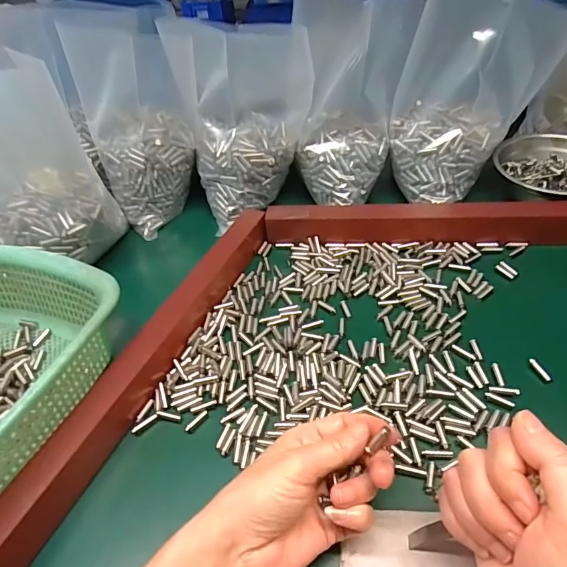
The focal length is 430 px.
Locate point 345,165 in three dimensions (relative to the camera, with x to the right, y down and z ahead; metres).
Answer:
(0.070, -0.133, 0.488)

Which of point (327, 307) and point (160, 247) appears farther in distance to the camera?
point (160, 247)

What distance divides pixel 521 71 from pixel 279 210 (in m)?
0.29

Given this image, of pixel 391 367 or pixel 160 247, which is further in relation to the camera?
pixel 160 247

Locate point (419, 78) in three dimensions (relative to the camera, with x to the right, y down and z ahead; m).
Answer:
(0.145, -0.219, 0.461)

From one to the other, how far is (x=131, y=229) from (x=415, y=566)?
1.488 ft

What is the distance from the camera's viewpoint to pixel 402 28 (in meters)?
0.42

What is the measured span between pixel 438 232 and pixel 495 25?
20.1cm

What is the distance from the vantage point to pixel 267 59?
1.500 ft

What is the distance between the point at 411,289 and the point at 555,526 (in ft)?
0.84

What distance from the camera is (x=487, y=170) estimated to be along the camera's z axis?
51.7cm

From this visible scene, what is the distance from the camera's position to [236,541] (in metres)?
0.22

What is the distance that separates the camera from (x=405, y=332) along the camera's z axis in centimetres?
38.4

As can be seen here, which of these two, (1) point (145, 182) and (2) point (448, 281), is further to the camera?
(1) point (145, 182)

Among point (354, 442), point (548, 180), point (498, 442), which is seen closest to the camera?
point (498, 442)

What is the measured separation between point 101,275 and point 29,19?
302 mm

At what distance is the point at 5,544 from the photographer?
0.26 metres

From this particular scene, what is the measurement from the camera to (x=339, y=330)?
392 millimetres

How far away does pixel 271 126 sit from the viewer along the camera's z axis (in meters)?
0.52

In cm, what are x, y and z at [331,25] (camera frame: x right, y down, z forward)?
(4.9, -26.3, 44.0)

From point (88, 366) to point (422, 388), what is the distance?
0.874ft

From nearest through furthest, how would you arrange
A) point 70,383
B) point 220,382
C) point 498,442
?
point 498,442 → point 70,383 → point 220,382

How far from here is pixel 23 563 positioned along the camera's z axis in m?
0.27
